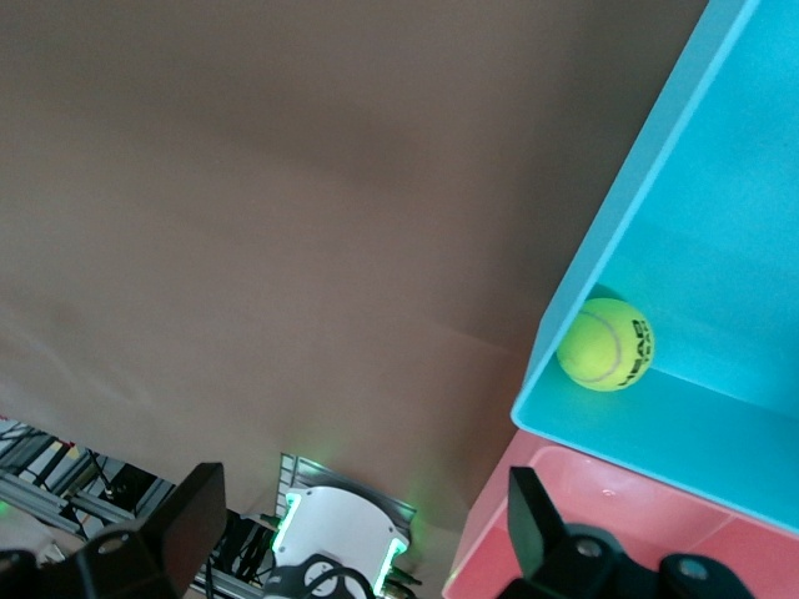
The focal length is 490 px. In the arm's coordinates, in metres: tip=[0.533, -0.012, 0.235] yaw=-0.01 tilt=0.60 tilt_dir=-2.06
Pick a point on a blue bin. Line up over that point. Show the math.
Blue bin: pixel (692, 237)
Spot straight below the gripper: (483, 196)
Offset right in the image ≈ 0.140 m
Offset up in the image ≈ -0.011 m
Image right, in the arm's axes = (cos(yaw), sin(yaw)) = (cos(-0.01), sin(-0.01)) = (1.000, -0.010)
Image up, in the arm's axes = (-sin(yaw), cos(yaw)) = (0.010, 1.000)
Move = offset right × image right + offset up × image up = 0.140 × (1.000, -0.010) + (-0.011) × (0.010, 1.000) = (0.140, -0.012) m
Goal = tip + move = (0.533, -0.012) + (0.140, -0.012) = (0.673, -0.024) m
Distance to move = √(0.140² + (-0.012)²) = 0.141 m
Lined up already (within 0.02 m)? 0.141 ≥ 0.02, so no
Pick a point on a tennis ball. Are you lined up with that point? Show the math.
Tennis ball: pixel (606, 352)
Spot straight below the gripper: (483, 196)
Offset right in the image ≈ 0.100 m
Offset up in the image ≈ -0.075 m
Image right, in the arm's axes = (cos(yaw), sin(yaw)) = (cos(-0.01), sin(-0.01)) = (1.000, -0.010)
Image up, in the arm's axes = (-sin(yaw), cos(yaw)) = (0.010, 1.000)
Move = offset right × image right + offset up × image up = 0.100 × (1.000, -0.010) + (-0.075) × (0.010, 1.000) = (0.099, -0.076) m
Goal = tip + move = (0.533, -0.012) + (0.099, -0.076) = (0.632, -0.088) m
Distance to move = √(0.099² + (-0.076)²) = 0.125 m
Lined up (within 0.02 m)? 0.125 ≥ 0.02, so no
